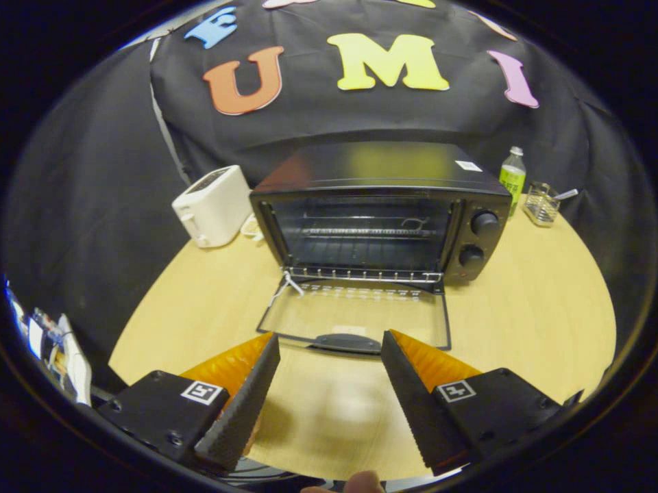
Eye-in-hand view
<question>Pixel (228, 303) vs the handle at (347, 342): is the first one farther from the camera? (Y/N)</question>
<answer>Y</answer>
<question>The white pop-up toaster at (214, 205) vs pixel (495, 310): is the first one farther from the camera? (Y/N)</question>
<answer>Y</answer>
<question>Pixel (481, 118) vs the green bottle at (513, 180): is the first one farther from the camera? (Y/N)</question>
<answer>Y</answer>
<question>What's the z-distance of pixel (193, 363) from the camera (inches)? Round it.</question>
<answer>about 10 in</answer>
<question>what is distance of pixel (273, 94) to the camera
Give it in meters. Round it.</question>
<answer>about 0.54 m</answer>
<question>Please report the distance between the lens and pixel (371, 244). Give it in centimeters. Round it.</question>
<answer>about 37 cm</answer>
